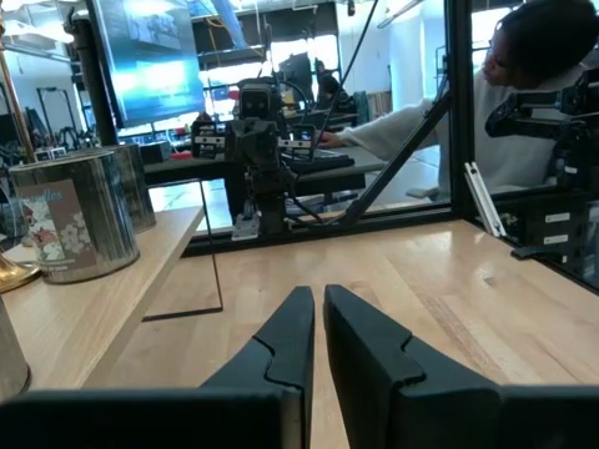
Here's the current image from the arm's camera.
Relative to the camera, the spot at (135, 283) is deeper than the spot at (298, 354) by 213mm.
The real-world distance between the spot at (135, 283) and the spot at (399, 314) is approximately 318mm.
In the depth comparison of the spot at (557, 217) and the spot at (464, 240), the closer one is the spot at (464, 240).
